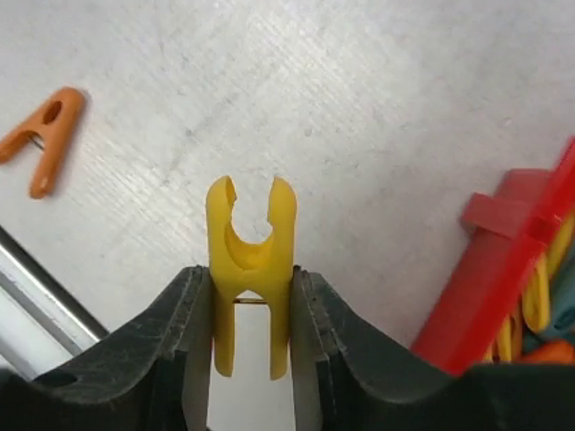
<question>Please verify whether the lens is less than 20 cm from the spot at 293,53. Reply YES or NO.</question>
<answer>NO</answer>
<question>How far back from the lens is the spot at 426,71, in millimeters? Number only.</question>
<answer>259</answer>
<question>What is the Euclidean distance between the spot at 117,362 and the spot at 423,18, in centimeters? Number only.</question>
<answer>23.0</answer>
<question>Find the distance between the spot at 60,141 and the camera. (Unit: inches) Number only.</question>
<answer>10.2</answer>
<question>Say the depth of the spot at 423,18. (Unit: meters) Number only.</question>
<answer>0.257</answer>
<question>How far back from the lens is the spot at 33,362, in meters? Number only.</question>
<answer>0.286</answer>
